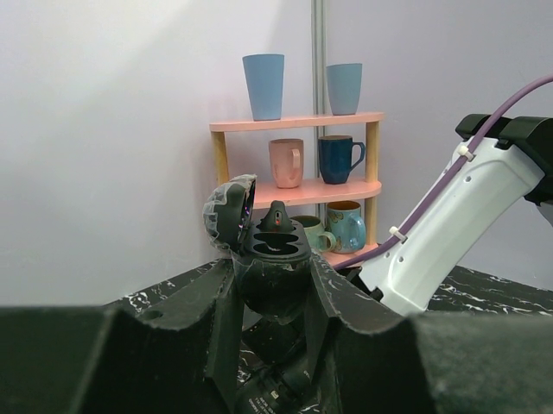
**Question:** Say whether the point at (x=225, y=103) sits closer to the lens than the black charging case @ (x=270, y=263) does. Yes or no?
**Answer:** No

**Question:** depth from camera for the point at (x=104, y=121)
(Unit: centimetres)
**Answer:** ~65.5 centimetres

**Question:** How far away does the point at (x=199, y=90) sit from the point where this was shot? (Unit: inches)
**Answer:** ~30.7 inches

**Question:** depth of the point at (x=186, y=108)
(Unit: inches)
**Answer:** ~30.2 inches

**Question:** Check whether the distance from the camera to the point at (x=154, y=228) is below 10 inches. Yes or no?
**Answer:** No

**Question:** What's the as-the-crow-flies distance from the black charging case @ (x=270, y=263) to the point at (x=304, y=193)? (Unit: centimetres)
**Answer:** ~67.3 centimetres

